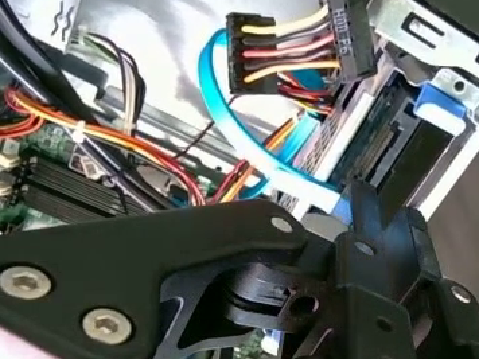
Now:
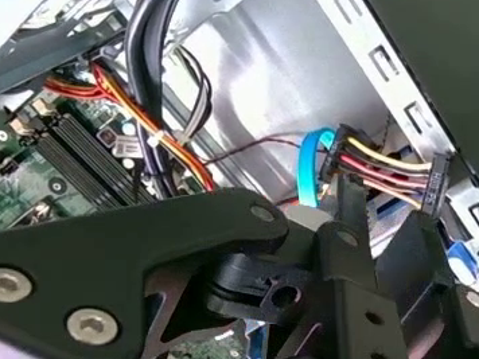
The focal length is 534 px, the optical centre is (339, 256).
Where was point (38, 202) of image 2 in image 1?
hidden
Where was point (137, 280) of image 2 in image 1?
on the gripper
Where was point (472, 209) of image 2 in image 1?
[408, 26]
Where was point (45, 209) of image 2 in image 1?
hidden
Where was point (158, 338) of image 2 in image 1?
on the gripper
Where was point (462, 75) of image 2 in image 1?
out of view
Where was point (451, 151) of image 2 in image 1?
out of view
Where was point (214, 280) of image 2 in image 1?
on the gripper
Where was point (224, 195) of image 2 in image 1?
on the gripper
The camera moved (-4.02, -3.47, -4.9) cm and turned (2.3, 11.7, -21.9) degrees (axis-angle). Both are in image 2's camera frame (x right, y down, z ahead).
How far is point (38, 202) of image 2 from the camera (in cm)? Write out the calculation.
Same point in image 1: hidden, so can't triangulate
Depth ≈ 36.1 cm
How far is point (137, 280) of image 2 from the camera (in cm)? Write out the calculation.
Same point in image 1: it moves with the camera, so can't triangulate
Depth ≈ 7.8 cm
